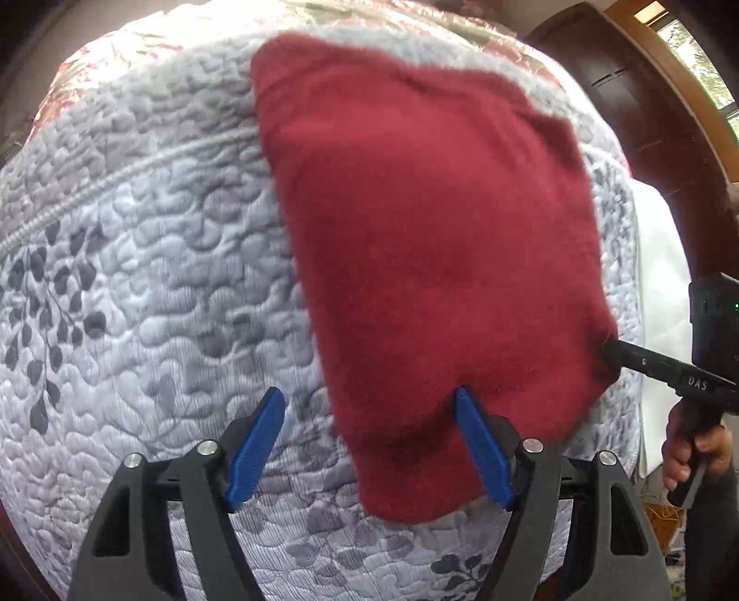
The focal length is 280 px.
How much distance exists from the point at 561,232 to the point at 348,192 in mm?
157

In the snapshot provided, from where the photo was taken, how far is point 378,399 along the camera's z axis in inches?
5.38

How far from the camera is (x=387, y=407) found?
13.6 cm

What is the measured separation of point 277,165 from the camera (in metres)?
0.147

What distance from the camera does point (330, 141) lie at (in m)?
0.136

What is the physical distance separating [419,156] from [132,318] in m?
0.200

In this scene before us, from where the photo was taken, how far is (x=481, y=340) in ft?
0.481

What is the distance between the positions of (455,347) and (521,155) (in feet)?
0.516

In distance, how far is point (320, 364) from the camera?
15.1cm

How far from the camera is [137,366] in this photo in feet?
0.412

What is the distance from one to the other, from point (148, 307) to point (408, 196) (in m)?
0.166

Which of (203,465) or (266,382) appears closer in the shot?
(203,465)

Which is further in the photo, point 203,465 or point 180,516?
point 180,516

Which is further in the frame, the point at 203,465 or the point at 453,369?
the point at 453,369

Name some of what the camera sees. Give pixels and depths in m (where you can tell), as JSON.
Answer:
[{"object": "white sheet", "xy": [655, 259]}, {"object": "folded dark red knit garment", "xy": [438, 241], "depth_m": 0.144}, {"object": "grey-white quilt", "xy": [162, 278], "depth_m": 0.138}]

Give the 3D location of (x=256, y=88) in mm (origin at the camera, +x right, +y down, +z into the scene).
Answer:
(-82, -164, 144)

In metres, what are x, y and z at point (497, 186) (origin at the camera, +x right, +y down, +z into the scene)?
(0.083, -0.083, 0.157)

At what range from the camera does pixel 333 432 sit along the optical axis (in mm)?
149
